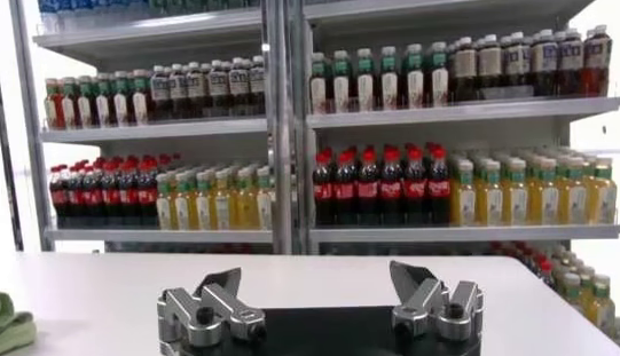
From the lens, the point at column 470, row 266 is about 0.64 m away.
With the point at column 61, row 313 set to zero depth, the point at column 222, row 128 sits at 0.71 m.
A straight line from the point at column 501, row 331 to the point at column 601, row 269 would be 1.33 m long.
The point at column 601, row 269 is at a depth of 1.42 m.
